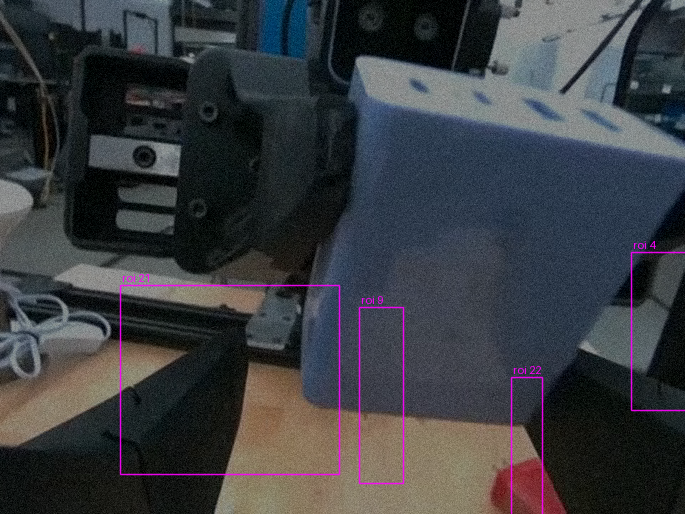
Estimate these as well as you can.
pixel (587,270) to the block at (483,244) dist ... 1.8 cm
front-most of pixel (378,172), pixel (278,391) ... Pixel (378,172)
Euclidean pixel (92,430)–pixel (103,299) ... 53.6 cm
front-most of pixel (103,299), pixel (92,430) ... Pixel (92,430)
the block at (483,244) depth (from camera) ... 6.9 cm
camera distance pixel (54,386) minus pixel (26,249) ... -237.2 cm
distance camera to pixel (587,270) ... 7.3 cm
